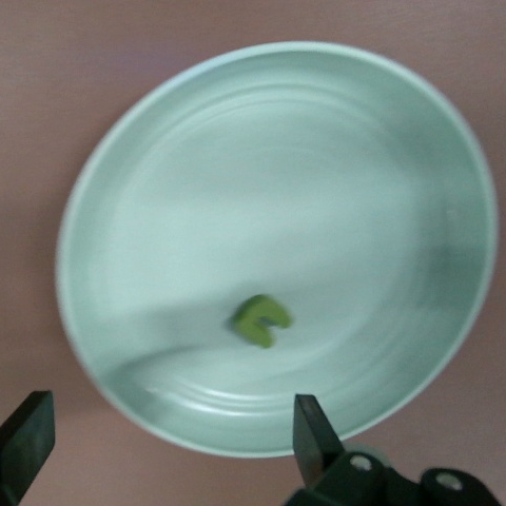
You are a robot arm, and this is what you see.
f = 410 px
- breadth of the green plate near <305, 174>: 19.6 cm
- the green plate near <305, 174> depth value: 19.1 cm
